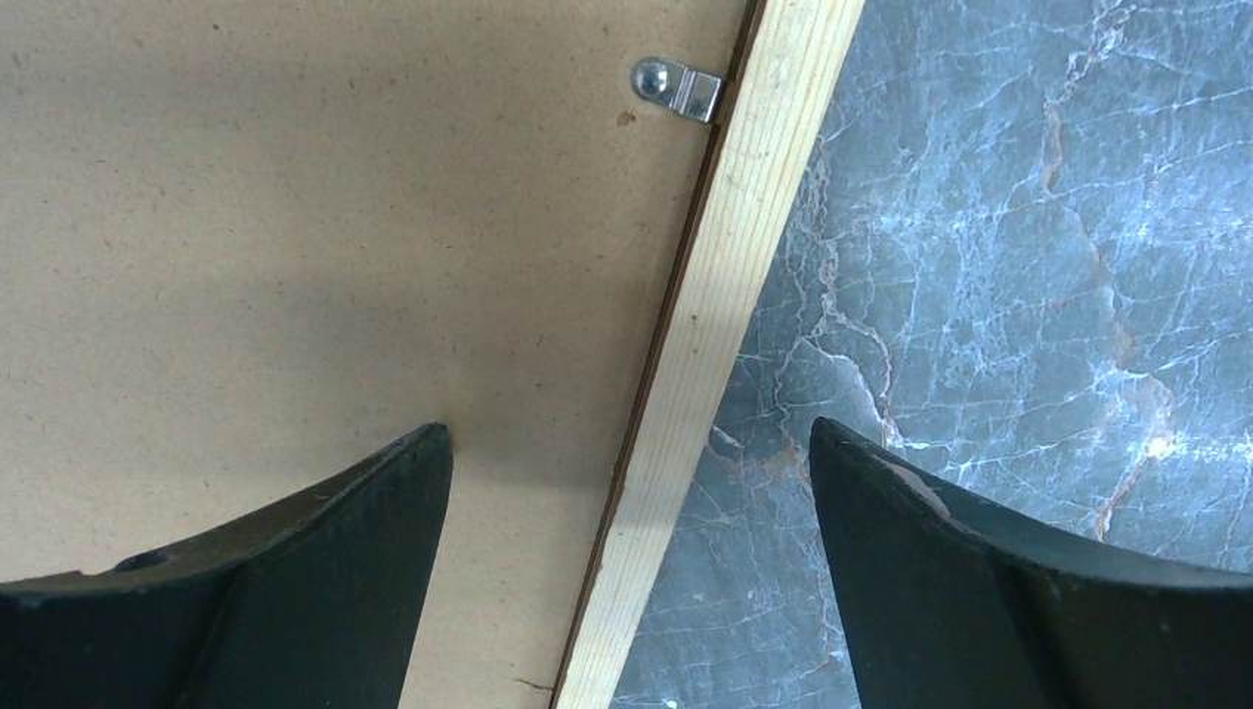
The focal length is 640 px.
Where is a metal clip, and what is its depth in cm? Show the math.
Location: (675, 87)
Endpoints: (633, 72), (717, 102)
Span in pixels = sqrt((717 - 633)^2 + (102 - 72)^2) = 89 px
True span ≈ 1.6 cm
Depth = focal length * true span / span in pixels = 640 * 1.6 / 89 = 11.5 cm
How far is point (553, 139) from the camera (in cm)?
11.9
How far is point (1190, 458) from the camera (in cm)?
15.8
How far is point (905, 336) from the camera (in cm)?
14.5
